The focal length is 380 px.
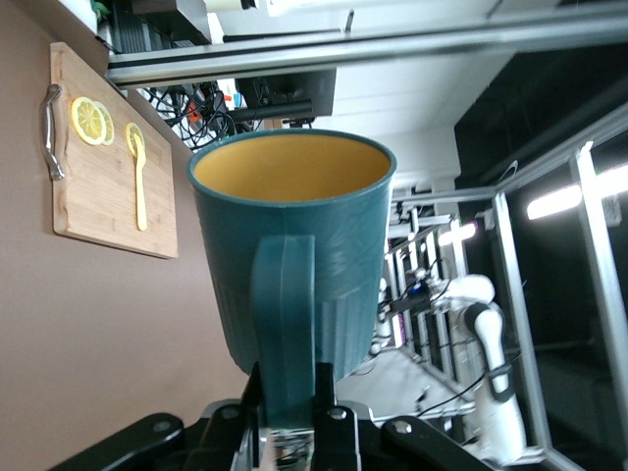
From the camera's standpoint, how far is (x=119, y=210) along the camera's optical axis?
54.4 centimetres

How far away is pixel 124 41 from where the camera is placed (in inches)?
24.22

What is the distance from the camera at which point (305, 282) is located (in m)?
0.11

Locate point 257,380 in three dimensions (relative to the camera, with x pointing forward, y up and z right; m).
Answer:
(0.141, -0.052, -0.022)

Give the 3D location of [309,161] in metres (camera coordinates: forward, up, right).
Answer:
(0.190, 0.039, -0.004)

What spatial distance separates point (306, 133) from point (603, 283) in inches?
54.99

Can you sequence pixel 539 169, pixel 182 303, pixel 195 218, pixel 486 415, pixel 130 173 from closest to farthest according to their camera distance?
pixel 130 173
pixel 182 303
pixel 195 218
pixel 486 415
pixel 539 169

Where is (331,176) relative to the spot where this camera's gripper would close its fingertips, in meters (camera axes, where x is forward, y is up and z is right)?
(0.026, 0.094, 0.017)

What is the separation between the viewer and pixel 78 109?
0.47m

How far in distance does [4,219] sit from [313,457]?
1.328 feet

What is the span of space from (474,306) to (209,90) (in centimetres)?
95.3

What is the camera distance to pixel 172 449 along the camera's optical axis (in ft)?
0.35

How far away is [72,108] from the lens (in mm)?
457

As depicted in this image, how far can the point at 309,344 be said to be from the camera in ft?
0.37

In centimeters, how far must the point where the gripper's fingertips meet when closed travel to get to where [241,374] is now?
117.9

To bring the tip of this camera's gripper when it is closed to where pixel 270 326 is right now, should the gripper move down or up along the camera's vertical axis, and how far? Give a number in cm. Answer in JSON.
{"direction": "up", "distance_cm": 3.8}

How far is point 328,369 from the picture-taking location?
0.15 meters

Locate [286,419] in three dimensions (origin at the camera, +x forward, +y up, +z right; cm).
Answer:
(13.3, -6.3, -1.1)

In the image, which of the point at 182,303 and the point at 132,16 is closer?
the point at 132,16

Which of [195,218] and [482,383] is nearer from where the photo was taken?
[195,218]

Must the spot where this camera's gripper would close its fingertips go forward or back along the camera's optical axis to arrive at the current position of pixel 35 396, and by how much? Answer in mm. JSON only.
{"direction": "forward", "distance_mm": 208}

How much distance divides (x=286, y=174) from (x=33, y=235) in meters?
0.35

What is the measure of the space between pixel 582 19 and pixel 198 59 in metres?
0.61

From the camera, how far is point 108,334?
1.666ft

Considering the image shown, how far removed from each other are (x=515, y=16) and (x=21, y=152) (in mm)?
703

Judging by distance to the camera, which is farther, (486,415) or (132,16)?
(486,415)

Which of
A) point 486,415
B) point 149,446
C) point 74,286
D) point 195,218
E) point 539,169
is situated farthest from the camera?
point 539,169
